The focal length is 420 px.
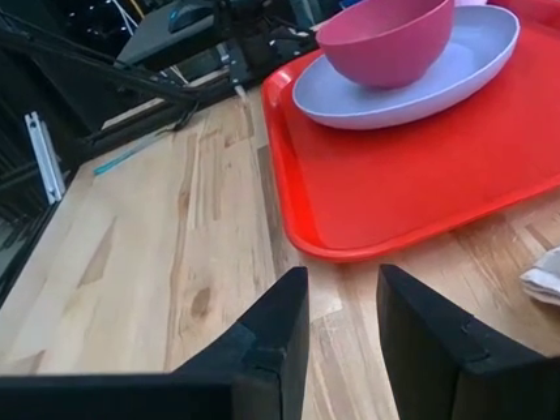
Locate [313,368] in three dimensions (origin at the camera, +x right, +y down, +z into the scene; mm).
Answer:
(22, 100, 266)

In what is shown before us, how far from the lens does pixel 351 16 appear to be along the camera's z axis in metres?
0.51

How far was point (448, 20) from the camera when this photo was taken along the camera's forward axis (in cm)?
40.8

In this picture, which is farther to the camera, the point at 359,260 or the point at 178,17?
the point at 178,17

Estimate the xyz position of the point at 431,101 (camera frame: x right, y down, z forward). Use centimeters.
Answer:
(13.5, -9.7, 37.1)

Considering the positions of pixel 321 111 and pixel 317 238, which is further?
pixel 321 111

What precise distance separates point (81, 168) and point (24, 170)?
146mm

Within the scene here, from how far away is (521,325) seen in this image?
0.23m

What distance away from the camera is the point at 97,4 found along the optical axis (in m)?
3.54

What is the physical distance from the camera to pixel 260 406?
0.05m

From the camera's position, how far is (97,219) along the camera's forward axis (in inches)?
21.82

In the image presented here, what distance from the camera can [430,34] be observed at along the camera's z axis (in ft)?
1.32

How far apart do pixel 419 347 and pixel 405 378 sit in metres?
0.01

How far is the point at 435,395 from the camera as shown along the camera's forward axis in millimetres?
67

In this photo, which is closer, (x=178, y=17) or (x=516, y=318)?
(x=516, y=318)

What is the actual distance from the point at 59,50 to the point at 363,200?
566 mm

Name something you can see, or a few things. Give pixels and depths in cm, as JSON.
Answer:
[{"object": "tray", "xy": [501, 145], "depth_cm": 34.2}]

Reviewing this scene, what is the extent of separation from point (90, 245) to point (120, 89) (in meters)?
0.40
